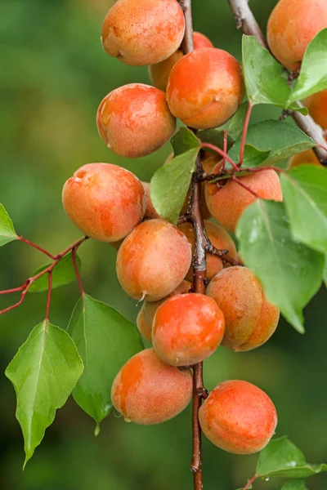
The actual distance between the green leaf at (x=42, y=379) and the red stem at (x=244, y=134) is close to 17.0 centimeters.
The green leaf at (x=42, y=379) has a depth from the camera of 54.5 centimeters.
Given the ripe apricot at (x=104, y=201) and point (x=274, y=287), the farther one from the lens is the ripe apricot at (x=104, y=201).
